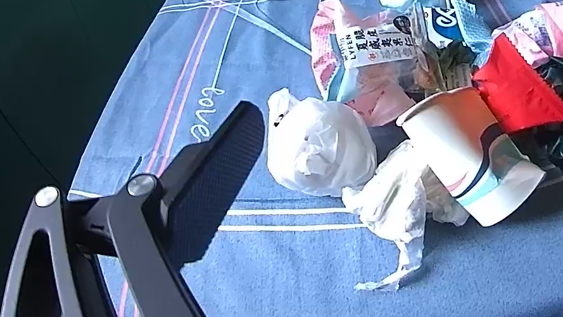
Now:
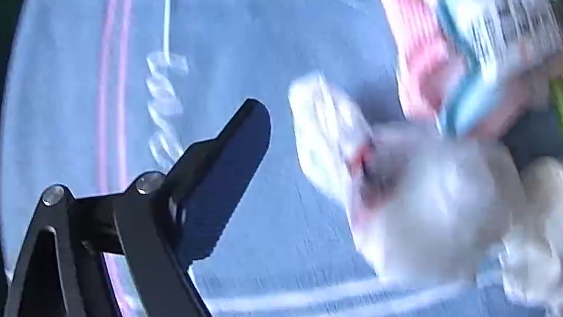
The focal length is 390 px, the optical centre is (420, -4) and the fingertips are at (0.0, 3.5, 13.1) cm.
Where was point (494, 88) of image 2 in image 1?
[353, 77]
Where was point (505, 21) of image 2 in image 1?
[359, 38]
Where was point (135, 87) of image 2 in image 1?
[191, 103]
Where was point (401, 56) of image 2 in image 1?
[313, 68]
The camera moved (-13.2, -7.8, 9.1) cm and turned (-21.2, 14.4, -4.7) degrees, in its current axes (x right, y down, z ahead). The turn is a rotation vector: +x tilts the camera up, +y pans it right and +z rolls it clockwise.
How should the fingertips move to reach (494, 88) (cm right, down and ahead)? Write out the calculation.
In image 1: (353, 77)
Lens distortion: small
Without the rotation = (353, 77) rotated by (21.2, -14.4, 4.7) degrees = (244, -80)
Disparity in x = 244 − 494 = -250 px
Pixels from centre = 244 − 420 = -176 px
Depth = (focal length × move right − pixels from centre × move ahead) / disparity = (390 × (-13.2) − (-176) × 9.1) / (-250) = (-5148 − (-1601.6)) / (-250) = -3546.4 / (-250) = 14.2 cm
Right of the camera ≈ 2.8 cm
Down from the camera ≈ 3.5 cm
From the fingertips = (right, down, depth) − fingertips = (2.8, 3.5, 14.2) − (0.0, 3.5, 13.1) = (2.8, 0.0, 1.1) cm
Between the fingers? maybe
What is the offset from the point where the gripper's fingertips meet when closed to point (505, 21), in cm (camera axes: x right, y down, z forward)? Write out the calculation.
In image 1: (359, 38)
Lens distortion: small
Without the rotation = (359, 38) rotated by (21.2, -14.4, 4.7) degrees = (250, -122)
Disparity in x = 250 − 505 = -255 px
Pixels from centre = 250 − 420 = -170 px
Depth = (focal length × move right − pixels from centre × move ahead) / disparity = (390 × (-13.2) − (-170) × 9.1) / (-255) = (-5148 − (-1547)) / (-255) = -3601 / (-255) = 14.1 cm
Right of the camera = (x − centre x) × depth / focal length = (505 − 420) × 14.1 / 390 = 3.1 cm
Down from the camera = (y − centre y) × depth / focal length = (21 − (-4)) × 14.1 / 390 = 0.9 cm
From the fingertips = (right, down, depth) − fingertips = (3.1, 0.9, 14.1) − (0.0, 3.5, 13.1) = (3.1, -2.6, 1.0) cm
Between the fingers? no
